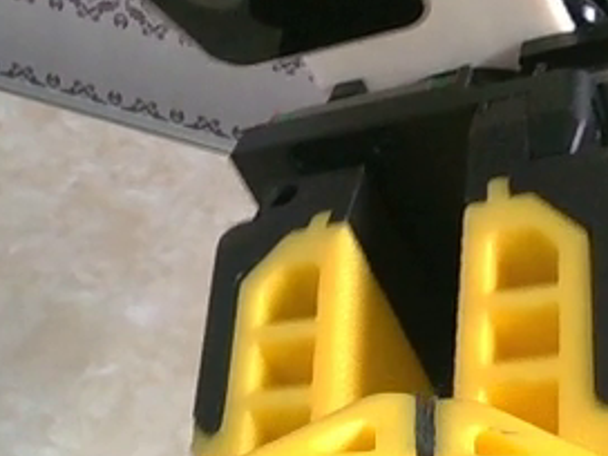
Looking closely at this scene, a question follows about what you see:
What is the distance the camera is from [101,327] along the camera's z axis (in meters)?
0.557

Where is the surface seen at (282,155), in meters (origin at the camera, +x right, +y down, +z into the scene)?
(-0.004, -0.014, 0.169)

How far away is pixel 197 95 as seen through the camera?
801mm

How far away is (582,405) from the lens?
0.114m

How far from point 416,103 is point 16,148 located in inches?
22.78

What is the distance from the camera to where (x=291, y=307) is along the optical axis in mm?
149

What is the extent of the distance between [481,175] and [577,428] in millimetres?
43

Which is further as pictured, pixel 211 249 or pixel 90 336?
pixel 211 249

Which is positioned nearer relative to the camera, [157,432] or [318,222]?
[318,222]

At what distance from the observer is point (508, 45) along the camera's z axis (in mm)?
162

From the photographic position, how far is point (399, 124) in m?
0.156

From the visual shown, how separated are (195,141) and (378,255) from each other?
2.003ft

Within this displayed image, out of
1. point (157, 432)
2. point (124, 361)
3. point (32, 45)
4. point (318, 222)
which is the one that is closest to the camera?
point (318, 222)

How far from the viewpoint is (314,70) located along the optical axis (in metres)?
0.175

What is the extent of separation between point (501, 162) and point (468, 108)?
0.051ft

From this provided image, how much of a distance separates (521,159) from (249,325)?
0.051 meters

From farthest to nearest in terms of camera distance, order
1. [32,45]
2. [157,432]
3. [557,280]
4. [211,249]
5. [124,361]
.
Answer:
[32,45], [211,249], [124,361], [157,432], [557,280]

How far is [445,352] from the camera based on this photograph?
0.182 meters

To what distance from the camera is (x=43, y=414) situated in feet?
1.647

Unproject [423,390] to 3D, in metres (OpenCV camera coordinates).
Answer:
(0.023, 0.030, 0.167)

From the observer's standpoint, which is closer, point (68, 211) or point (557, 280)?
point (557, 280)

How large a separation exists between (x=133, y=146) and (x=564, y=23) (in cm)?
58.2

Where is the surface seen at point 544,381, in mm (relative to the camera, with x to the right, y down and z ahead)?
(32, 21, 118)
